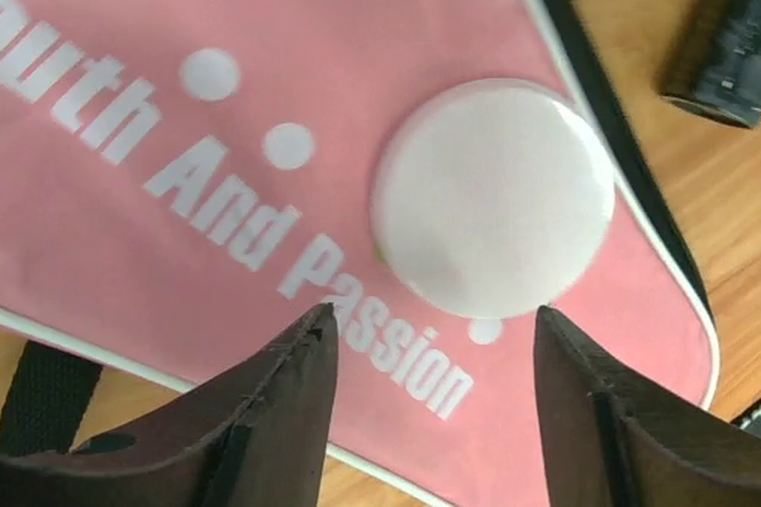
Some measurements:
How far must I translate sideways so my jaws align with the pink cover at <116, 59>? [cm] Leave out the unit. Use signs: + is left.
6
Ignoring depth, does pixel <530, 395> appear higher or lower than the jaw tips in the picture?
lower
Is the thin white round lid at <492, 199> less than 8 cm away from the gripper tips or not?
yes
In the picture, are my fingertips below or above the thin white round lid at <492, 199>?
below
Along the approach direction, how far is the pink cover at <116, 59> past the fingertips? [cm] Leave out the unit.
3
